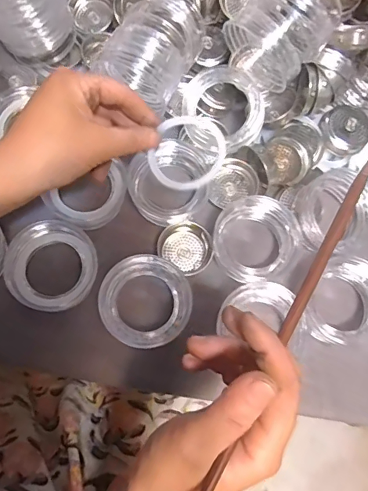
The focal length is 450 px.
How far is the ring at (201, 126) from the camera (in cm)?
33.7
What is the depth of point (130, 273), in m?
0.34
